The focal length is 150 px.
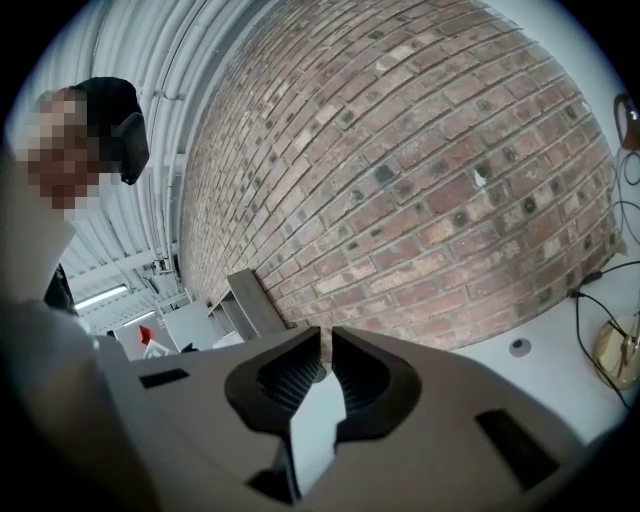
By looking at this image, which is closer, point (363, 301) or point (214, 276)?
point (363, 301)

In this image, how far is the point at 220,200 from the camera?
73.1 cm

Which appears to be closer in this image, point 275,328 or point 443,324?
point 443,324

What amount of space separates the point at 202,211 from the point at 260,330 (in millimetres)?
963

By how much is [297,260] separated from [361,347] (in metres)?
0.470

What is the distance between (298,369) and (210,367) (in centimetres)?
5.1

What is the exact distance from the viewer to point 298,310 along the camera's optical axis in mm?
620

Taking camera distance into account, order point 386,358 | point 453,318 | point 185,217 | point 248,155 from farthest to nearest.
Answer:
point 185,217 → point 248,155 → point 453,318 → point 386,358

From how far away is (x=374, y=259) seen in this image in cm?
38.4

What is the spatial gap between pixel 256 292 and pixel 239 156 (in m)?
0.630

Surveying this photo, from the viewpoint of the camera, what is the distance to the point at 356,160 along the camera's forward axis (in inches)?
13.10

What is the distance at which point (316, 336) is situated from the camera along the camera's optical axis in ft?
0.312

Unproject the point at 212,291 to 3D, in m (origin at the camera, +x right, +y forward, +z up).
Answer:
(-1.112, 1.309, -0.365)

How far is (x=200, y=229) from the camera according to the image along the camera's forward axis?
1.038m

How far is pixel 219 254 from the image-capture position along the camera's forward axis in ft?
3.024

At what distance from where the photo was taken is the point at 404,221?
0.320m

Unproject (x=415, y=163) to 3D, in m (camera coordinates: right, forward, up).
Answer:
(0.202, 0.269, 0.200)

